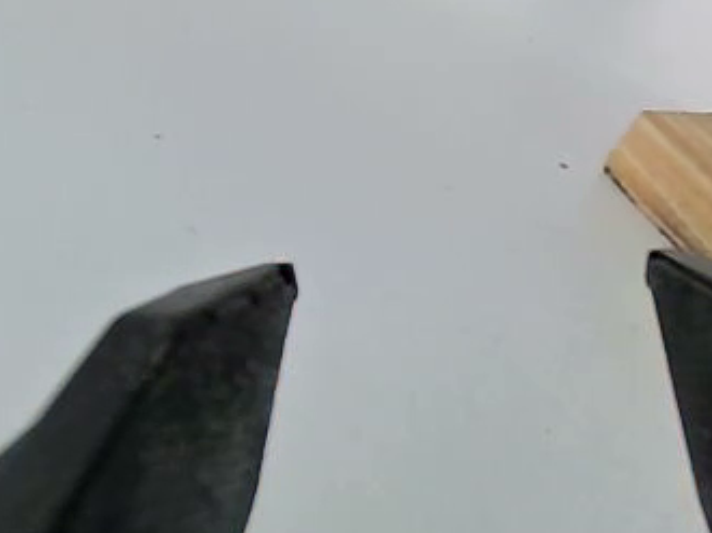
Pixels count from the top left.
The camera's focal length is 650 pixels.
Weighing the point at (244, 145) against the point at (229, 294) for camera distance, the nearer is the point at (229, 294).
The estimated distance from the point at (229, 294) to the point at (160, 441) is 22 mm.
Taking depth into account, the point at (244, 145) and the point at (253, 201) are 28 mm apart.
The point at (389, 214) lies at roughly 201 mm from the camera.
